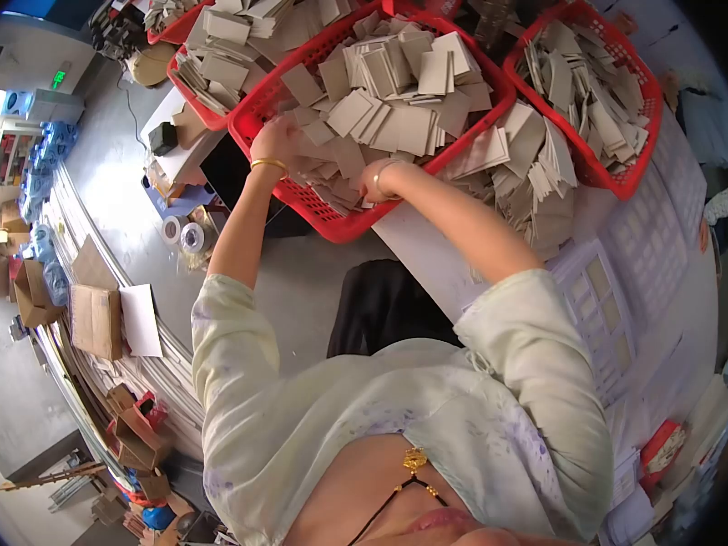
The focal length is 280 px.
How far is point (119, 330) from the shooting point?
1.506 m

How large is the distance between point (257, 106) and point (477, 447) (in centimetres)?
63.9

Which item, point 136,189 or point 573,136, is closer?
point 573,136

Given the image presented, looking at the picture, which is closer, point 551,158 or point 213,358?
point 213,358

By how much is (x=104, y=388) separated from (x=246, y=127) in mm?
2731

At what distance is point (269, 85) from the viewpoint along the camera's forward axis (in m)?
0.436

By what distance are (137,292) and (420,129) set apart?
2.085 m

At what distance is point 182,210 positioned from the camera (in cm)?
128.2

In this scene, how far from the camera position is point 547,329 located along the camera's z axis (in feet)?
0.701

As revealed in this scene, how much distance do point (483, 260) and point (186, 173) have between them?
4.310 ft

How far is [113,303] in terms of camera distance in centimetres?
145.2

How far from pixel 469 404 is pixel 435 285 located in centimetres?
37.7

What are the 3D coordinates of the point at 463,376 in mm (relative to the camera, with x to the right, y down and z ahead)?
(119, 121, 302)

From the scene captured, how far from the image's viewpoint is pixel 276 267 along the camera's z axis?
1.506 metres

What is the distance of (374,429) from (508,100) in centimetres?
55.8

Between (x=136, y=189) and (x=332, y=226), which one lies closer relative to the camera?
(x=332, y=226)

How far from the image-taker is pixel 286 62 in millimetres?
418

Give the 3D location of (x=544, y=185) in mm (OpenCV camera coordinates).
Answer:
(311, -148, 388)

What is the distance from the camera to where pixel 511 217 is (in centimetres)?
52.3

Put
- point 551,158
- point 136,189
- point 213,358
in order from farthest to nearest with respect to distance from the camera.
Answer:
1. point 136,189
2. point 551,158
3. point 213,358

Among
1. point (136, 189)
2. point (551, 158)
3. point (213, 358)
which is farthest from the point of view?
point (136, 189)

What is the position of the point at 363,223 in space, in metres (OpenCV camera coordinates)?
(0.000, -0.083, 0.465)

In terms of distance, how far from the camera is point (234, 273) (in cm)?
34.7
